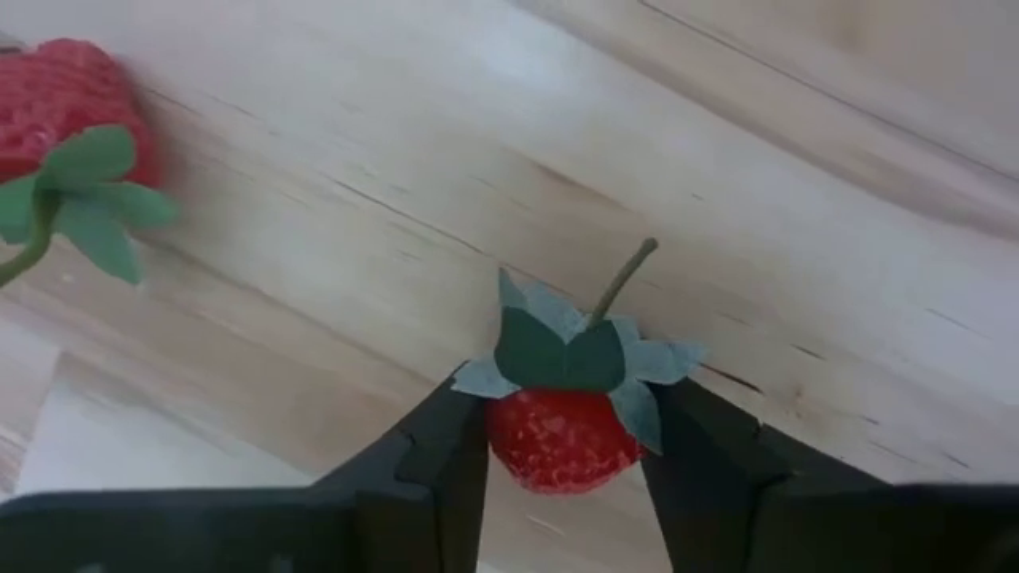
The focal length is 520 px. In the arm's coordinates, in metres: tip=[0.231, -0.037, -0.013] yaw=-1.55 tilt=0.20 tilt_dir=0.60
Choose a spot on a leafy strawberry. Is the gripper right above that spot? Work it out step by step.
Leafy strawberry: at (575, 427)
Going straight down, the gripper lands at: (559, 377)
Offset right in the picture ≈ 0.003 m
Offset up in the picture ≈ -0.002 m
Picture right, in the arm's axes = (cos(yaw), sin(yaw)) = (cos(-1.55), sin(-1.55)) = (0.021, -1.000)
Picture up, in the arm's axes = (-sin(yaw), cos(yaw)) = (1.000, 0.021)
Move = offset right × picture right + offset up × picture up = 0.003 × (0.021, -1.000) + (-0.002) × (1.000, 0.021) = (-0.002, -0.003) m
Goal = tip + move = (0.231, -0.037) + (-0.002, -0.003) = (0.229, -0.040) m
Distance to move = √((-0.002)² + (-0.003)²) = 0.004 m
Lined up (within 0.02 m)? 0.004 < 0.02, so yes
